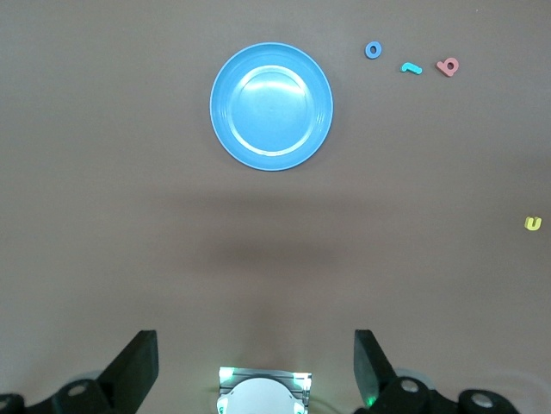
Prompt: Work out whether pixel column 514, row 324 or pixel column 105, row 63 is the more distant one.
1: pixel column 514, row 324 2: pixel column 105, row 63
Response: 1

Prompt: At what distance from the camera does pixel column 393, row 310 appear?
1: 66.0 centimeters 2: 45.8 centimeters 3: 95.3 centimeters 4: 31.7 centimeters
Response: 1

Prompt: Is pixel column 81, row 58 farther from the camera than pixel column 175, row 304, or is it the other way around?
1: pixel column 81, row 58 2: pixel column 175, row 304
Response: 2

